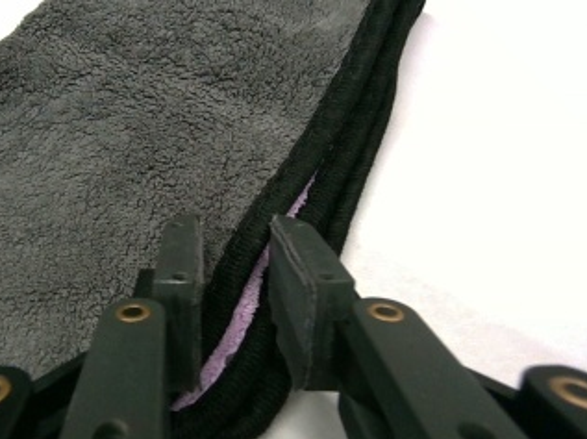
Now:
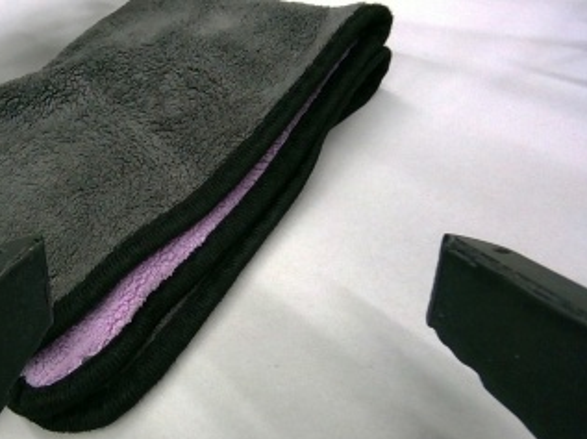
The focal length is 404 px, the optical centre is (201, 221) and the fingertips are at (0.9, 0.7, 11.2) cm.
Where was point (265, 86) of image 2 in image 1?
[319, 16]
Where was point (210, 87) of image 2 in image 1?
[255, 25]
